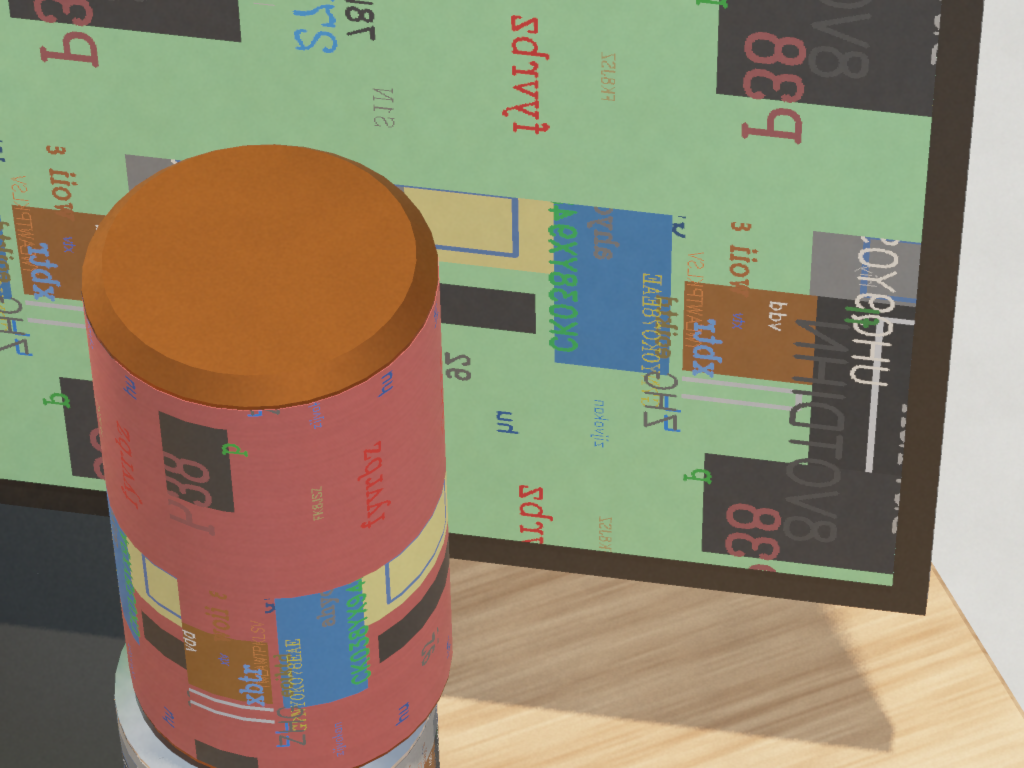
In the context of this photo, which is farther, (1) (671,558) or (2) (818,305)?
(1) (671,558)

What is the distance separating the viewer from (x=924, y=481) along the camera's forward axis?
1.070 meters

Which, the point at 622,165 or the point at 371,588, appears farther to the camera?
the point at 622,165

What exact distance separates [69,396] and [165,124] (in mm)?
106

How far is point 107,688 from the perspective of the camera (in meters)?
1.176

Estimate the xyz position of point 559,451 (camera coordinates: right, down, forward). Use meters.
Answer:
(0.012, 0.017, 1.083)

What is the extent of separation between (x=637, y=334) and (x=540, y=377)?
3.1 cm

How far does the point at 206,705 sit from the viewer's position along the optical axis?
2.830ft

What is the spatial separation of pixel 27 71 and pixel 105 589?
225 millimetres

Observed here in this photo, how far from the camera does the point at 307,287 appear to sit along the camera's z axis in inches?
31.65

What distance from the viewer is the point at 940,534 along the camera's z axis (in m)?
2.343

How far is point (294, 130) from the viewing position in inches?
39.89

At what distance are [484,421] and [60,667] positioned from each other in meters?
0.167

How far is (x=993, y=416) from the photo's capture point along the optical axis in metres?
2.397

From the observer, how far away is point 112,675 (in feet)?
3.868

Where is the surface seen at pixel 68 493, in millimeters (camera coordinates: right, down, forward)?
(-114, 28, 1129)

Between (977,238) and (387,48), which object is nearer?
(387,48)
